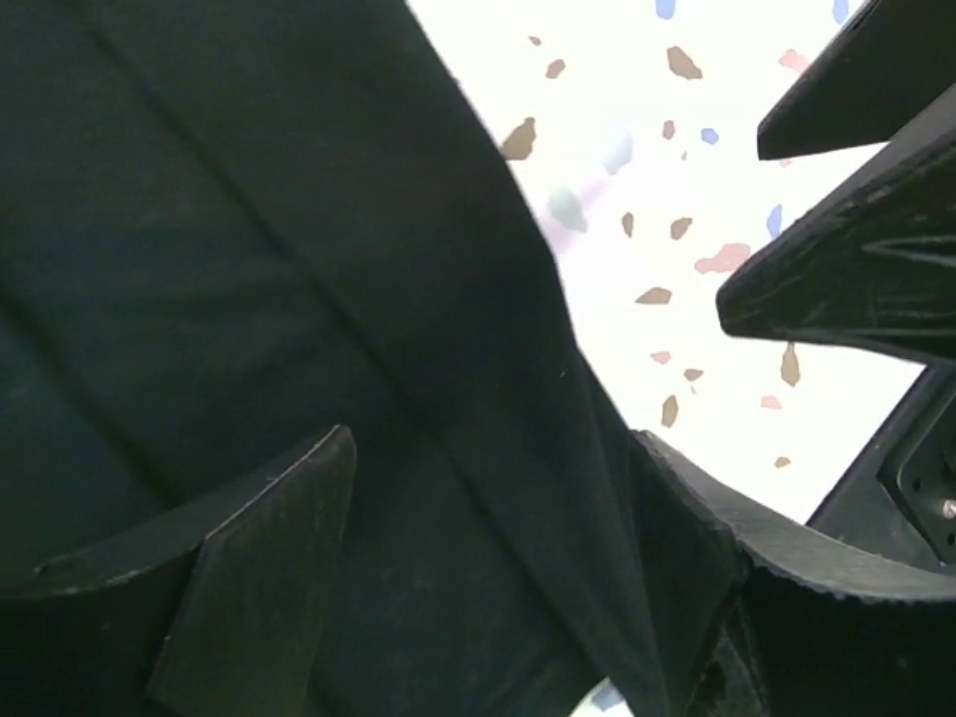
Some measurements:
Query: How far forward is the black fabric @ (268, 236), measured from the fingertips along where the gripper points, in cm? Number only.
Result: 7.1
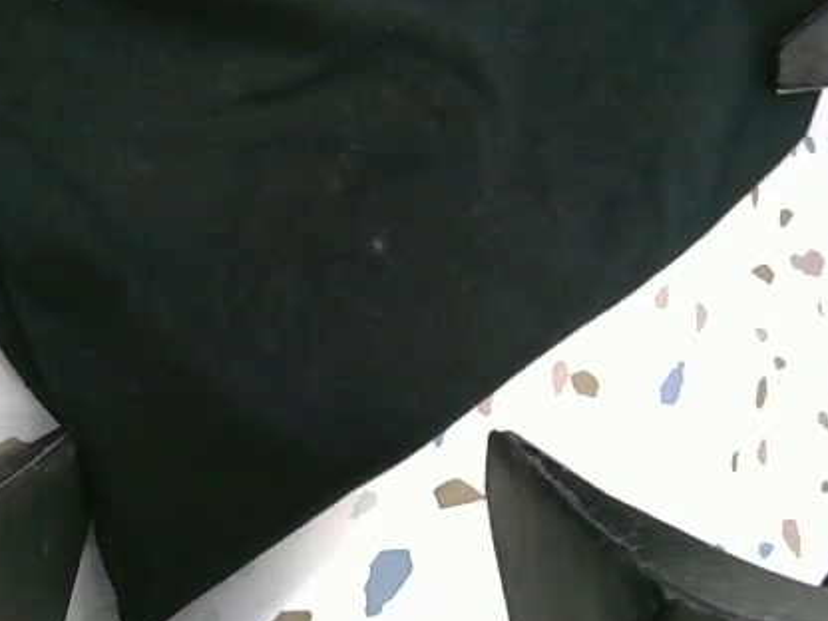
Query: How far forward is the black fabric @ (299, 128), measured from the fingertips along where the gripper points, in cm? Number only.
Result: 6.3
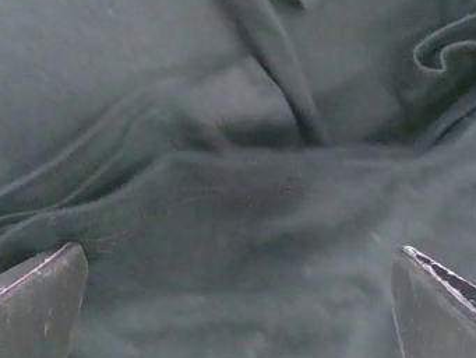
Query: How far forward is the black fabric @ (236, 60), measured from the fingertips along where the gripper points, in cm? Number only.
Result: 7.6
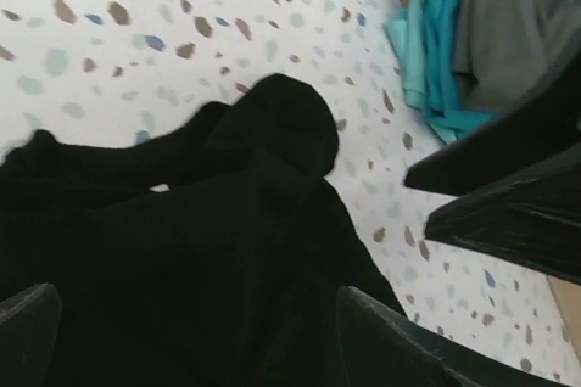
Query: How far forward is the black fabric @ (196, 377), measured from the fingertips along where the gripper points, in cm? Number only.
Result: 3.5
